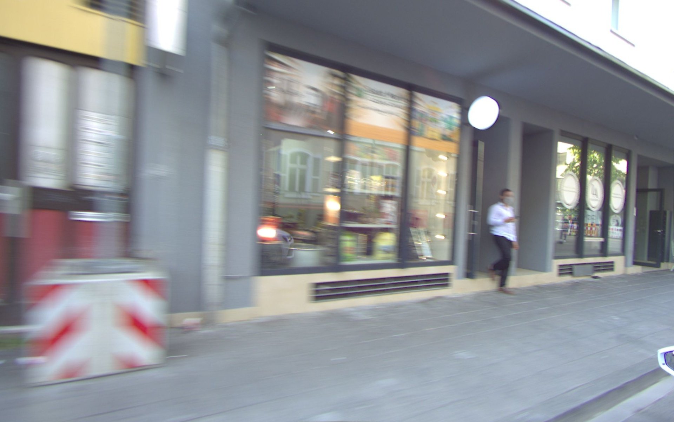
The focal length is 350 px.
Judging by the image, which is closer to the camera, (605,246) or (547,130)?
(547,130)

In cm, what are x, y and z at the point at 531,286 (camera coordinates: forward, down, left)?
(680, 137, -378)

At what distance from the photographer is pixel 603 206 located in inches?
336

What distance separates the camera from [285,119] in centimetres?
432

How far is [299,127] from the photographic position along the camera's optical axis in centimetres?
436

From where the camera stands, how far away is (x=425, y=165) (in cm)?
652

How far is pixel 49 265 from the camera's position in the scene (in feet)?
9.80

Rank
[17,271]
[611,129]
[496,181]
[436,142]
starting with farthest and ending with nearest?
[611,129] > [496,181] > [436,142] > [17,271]

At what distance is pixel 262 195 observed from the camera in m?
4.98

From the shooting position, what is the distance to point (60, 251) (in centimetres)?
333

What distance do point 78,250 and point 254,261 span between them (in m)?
1.74

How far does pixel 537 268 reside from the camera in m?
7.34

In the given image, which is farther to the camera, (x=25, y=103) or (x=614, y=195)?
(x=614, y=195)

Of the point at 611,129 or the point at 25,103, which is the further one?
the point at 611,129

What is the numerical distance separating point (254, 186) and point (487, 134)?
16.3ft

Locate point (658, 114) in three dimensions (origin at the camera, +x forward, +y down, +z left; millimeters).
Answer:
(7349, -2025, -6781)

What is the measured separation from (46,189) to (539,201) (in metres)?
8.11

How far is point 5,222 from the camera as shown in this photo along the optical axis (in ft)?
10.2

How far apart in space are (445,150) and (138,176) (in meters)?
4.44

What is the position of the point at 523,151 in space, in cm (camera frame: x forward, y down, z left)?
(770, -133, -410)

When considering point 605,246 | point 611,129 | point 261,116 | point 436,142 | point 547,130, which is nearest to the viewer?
point 261,116

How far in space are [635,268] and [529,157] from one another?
5237mm

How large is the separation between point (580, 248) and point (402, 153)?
5696mm
